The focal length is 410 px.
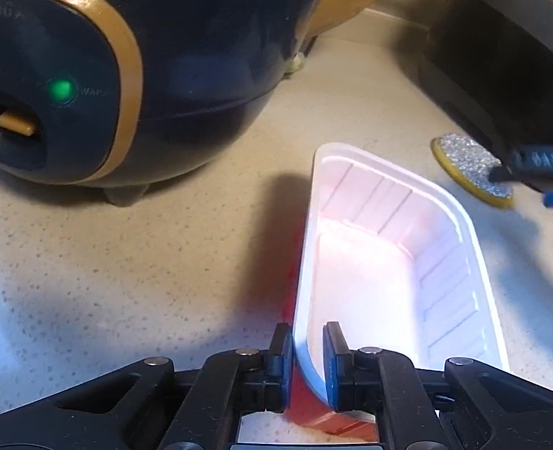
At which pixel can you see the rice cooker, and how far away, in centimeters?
(127, 32), 13.9 centimeters

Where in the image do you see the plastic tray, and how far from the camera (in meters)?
(392, 254), 0.272 meters

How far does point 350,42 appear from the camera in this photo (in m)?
0.620

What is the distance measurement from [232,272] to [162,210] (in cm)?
6.2

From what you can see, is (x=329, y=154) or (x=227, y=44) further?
(x=329, y=154)

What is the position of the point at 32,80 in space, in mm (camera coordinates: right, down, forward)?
(-102, -59, 141)

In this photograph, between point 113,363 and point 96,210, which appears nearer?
point 113,363

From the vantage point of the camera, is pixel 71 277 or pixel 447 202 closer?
pixel 71 277

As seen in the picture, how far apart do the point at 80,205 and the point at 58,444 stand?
0.675 feet

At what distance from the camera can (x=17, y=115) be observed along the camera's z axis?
16.0 centimetres

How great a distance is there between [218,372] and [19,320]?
14.8 centimetres

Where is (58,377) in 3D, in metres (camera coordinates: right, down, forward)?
(-0.105, 0.071, 0.167)

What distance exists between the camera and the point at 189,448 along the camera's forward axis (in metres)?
0.061

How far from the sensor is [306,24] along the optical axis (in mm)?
214

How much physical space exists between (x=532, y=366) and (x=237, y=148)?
300 millimetres

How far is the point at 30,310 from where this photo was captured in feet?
0.599

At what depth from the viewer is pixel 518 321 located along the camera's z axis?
301mm

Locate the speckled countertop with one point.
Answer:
(110,265)

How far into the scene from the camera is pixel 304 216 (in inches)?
11.77

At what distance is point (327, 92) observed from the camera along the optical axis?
0.457 m
